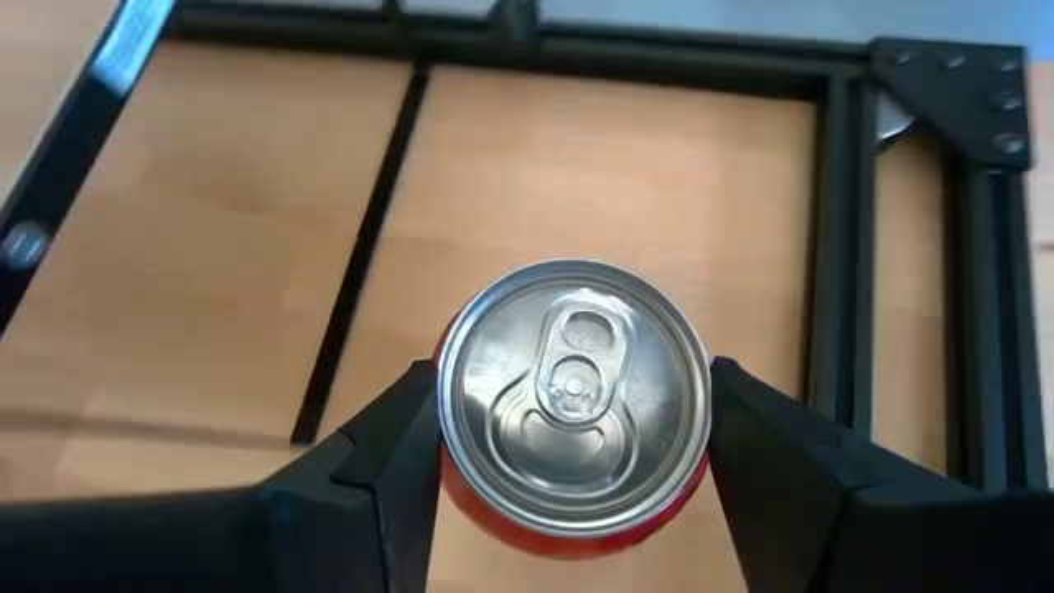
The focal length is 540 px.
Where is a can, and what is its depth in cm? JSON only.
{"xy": [572, 363], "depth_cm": 9.9}
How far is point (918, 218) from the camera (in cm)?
22.7
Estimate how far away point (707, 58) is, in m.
0.259
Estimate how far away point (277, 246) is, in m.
0.265
